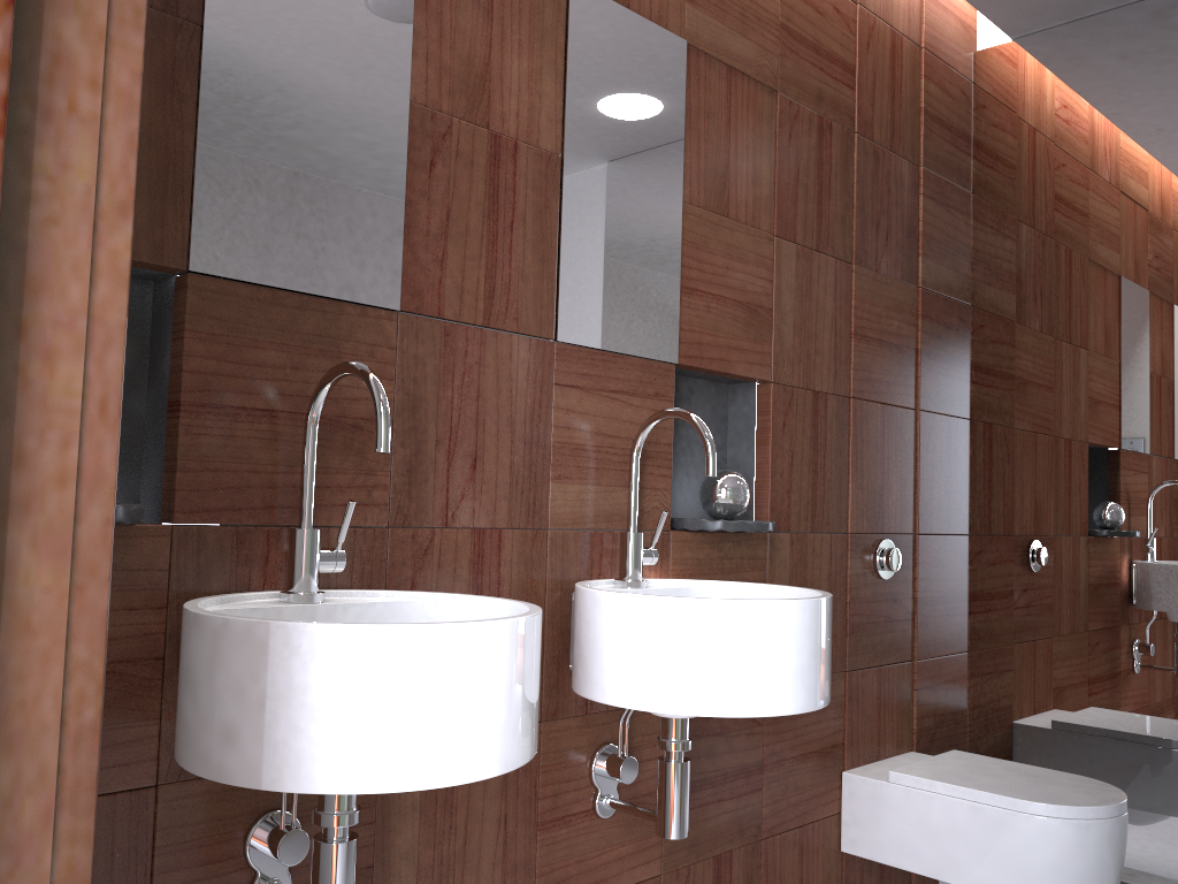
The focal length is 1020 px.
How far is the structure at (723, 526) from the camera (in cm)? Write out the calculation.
Endpoints: (671, 524), (775, 527)
Actual span: about 20.8 cm
Span in pixels = sqrt((775 - 671)^2 + (527 - 524)^2) = 104 px
Depth = focal length * actual span / span in pixels = 1020 * 20.8 / 104 = 204.0 cm
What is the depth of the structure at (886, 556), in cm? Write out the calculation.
Endpoints: (888, 538), (888, 579)
Actual span: about 9.8 cm
Span in pixels = 579 - 538 = 41 px
Depth = focal length * actual span / span in pixels = 1020 * 9.8 / 41 = 243.8 cm
